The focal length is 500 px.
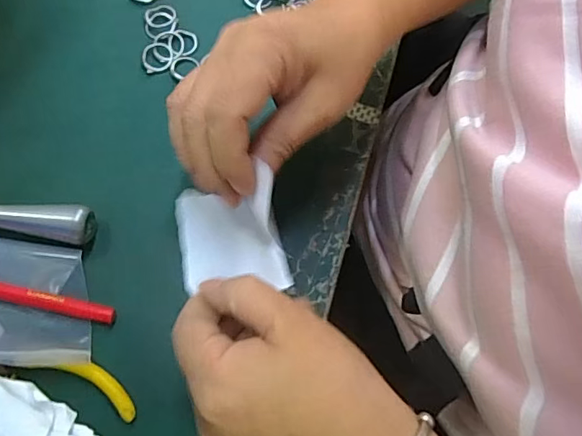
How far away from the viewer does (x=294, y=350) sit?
206 mm

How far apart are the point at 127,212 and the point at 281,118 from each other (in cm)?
11.8

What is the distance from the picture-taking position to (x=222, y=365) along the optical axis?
0.648 feet

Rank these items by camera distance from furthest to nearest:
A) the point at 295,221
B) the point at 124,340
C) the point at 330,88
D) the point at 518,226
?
1. the point at 295,221
2. the point at 124,340
3. the point at 330,88
4. the point at 518,226

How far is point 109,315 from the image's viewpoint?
0.265 meters

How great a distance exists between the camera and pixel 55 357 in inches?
9.49

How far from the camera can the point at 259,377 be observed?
197mm

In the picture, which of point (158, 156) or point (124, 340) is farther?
point (158, 156)

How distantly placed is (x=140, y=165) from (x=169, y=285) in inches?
3.12

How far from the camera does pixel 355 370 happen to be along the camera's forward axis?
208 mm

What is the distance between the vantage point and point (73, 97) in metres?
0.316

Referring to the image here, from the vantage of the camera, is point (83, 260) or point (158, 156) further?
point (158, 156)

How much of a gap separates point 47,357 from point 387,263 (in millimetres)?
222

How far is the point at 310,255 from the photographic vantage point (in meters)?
0.294

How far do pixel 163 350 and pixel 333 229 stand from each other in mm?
119

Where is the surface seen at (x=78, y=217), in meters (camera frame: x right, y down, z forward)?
(-0.120, 0.000, 0.267)

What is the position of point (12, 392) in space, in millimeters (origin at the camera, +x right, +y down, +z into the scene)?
(-94, 59, 161)

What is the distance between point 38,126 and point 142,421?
0.631 ft

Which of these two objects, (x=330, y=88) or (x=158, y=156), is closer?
(x=330, y=88)

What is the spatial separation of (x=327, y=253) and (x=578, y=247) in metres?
0.141

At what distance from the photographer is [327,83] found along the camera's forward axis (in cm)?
22.9

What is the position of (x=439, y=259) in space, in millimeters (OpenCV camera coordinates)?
(74, 21, 264)

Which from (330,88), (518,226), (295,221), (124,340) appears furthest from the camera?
(295,221)
